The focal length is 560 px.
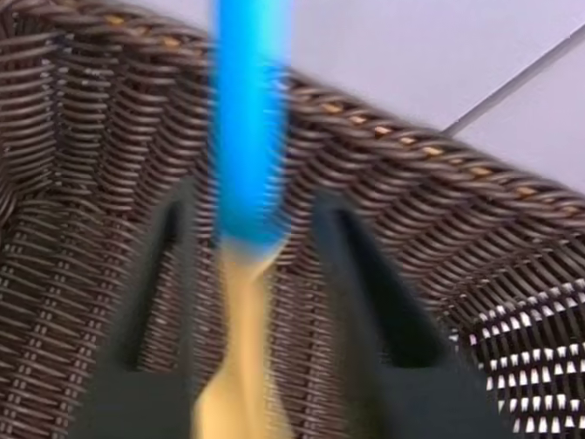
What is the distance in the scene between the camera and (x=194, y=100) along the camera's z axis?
0.204 metres

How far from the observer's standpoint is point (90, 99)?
205mm

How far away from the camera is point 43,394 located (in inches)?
8.57

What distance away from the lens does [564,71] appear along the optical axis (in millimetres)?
190

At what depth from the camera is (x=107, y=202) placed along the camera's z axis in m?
0.253

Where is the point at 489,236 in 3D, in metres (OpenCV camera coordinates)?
(0.082, 0.007, 0.255)

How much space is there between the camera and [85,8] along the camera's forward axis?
0.178 m

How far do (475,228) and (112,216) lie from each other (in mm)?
161

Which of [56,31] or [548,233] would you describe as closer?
[56,31]

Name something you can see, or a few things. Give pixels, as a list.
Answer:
- spoon [250, 74]

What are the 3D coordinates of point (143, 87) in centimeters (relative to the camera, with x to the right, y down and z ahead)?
(-5.5, -4.8, 20.0)

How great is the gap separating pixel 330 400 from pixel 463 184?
11.9 cm

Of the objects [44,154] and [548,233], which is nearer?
[44,154]

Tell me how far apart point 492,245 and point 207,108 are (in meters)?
0.139

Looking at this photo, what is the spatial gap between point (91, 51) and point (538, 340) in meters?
0.229

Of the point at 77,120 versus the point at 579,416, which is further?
the point at 579,416

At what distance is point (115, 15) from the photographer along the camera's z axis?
0.596 feet

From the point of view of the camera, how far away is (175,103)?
20.5cm
